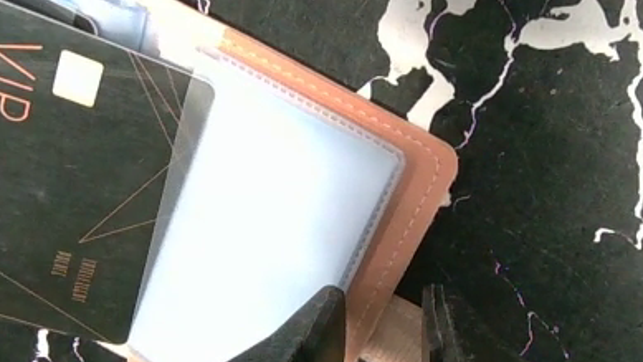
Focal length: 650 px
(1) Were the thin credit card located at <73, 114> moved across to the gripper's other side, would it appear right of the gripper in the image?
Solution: yes
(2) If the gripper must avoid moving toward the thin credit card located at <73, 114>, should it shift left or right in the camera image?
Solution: right
